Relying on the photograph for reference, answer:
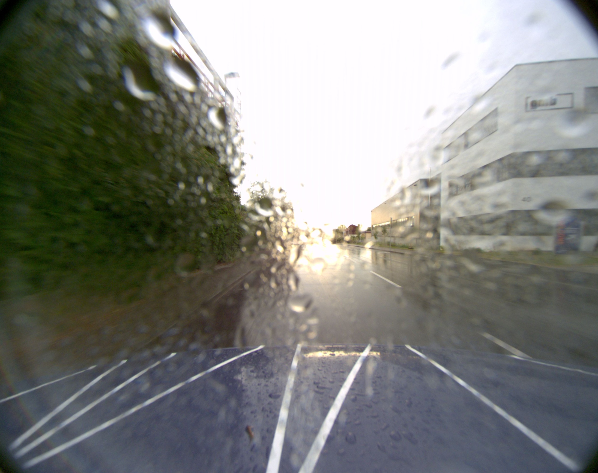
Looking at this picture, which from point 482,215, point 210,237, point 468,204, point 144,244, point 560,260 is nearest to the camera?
point 144,244

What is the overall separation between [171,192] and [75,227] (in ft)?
5.28

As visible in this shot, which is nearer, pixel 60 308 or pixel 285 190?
pixel 60 308

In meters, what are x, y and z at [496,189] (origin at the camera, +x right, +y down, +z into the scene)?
(13.93, -3.49, 14.93)

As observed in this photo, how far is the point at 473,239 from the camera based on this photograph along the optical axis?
17292mm

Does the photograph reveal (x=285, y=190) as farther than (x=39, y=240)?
Yes

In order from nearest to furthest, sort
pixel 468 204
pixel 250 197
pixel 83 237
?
pixel 83 237 → pixel 468 204 → pixel 250 197

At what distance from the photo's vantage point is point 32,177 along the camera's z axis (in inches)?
119

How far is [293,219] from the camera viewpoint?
41788mm

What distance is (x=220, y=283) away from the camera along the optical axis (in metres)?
7.16

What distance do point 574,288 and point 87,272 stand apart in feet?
60.7

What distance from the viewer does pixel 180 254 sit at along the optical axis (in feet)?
24.0

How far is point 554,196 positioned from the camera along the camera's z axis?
1310cm

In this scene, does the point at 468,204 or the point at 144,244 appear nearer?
the point at 144,244

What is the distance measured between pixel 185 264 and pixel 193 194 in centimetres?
336

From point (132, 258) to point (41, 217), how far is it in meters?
2.64

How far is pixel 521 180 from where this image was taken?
13.4 m

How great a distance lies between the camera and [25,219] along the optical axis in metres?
3.03

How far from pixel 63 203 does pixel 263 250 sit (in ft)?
62.9

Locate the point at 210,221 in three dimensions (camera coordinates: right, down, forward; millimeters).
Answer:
(-3713, -702, 8729)

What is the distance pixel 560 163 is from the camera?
13087 millimetres

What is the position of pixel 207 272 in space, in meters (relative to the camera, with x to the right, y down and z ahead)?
(-4.00, 1.45, 9.13)

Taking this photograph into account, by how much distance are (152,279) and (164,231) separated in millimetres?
1251
